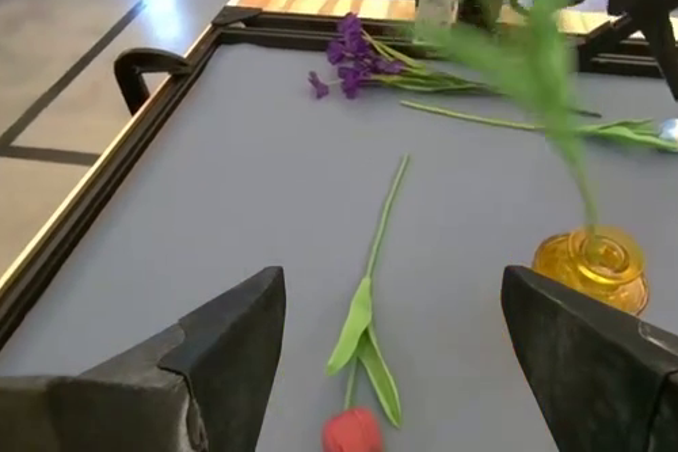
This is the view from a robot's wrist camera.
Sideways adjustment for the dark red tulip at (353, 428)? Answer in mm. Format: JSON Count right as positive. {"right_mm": -11}
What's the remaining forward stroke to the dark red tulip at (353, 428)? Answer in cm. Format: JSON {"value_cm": 11.5}
